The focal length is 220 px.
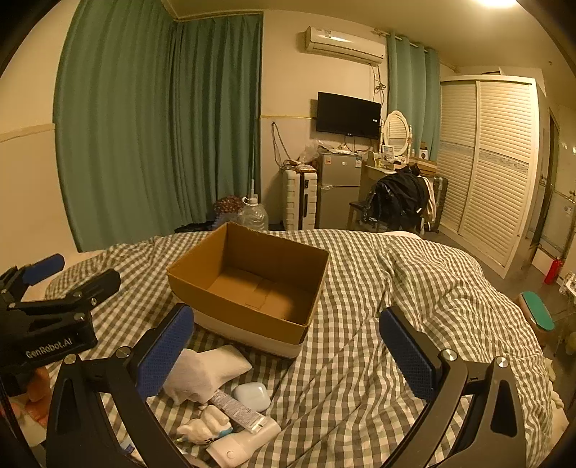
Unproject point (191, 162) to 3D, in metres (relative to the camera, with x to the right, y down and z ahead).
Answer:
(-1.018, -0.835, 2.077)

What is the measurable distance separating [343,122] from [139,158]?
1945 mm

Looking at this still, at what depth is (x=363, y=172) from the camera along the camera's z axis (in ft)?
7.173

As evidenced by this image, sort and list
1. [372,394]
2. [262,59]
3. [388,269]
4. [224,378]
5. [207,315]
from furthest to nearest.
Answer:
1. [262,59]
2. [388,269]
3. [207,315]
4. [224,378]
5. [372,394]

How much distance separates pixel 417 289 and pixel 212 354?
432 mm

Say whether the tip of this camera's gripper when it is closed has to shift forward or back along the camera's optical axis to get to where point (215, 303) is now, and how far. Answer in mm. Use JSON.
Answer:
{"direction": "forward", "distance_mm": 153}

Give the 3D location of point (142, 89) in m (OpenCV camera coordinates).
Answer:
(-1.103, -1.156, 1.109)

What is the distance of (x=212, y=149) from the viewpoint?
210.5 centimetres

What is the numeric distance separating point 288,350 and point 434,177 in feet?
8.089

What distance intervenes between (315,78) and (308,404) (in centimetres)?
252.7

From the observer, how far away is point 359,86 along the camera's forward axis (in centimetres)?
192.6

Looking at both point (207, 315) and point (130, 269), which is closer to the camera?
point (207, 315)

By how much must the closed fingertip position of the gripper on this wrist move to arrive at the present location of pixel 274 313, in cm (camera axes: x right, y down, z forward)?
(-2.6, 9.8, 27.2)

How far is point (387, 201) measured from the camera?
136.4 centimetres

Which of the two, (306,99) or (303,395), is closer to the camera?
(303,395)

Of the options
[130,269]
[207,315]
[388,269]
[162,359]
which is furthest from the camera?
[388,269]

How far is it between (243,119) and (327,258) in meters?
2.148

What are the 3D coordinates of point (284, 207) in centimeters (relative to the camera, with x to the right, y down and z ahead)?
(-3.3, -32.4, 210.6)

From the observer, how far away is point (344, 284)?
46.3 cm

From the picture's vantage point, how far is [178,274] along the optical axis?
325mm

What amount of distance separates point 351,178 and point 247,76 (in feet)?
4.995

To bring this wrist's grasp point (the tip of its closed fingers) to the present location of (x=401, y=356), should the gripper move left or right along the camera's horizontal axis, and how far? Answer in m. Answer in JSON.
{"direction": "right", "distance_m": 0.049}

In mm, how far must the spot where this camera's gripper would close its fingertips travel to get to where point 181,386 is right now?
206

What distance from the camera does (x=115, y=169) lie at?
982mm

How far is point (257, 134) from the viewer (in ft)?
6.781

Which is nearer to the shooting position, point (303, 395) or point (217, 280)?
point (303, 395)

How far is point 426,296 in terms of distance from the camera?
16.31 inches
